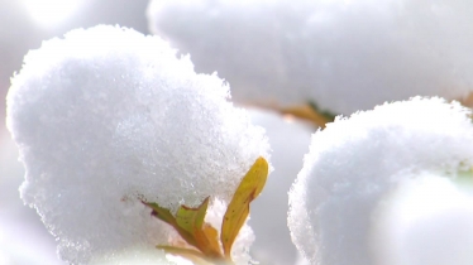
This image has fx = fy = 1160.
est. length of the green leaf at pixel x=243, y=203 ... 1.0in
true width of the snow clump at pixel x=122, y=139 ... 2.4in
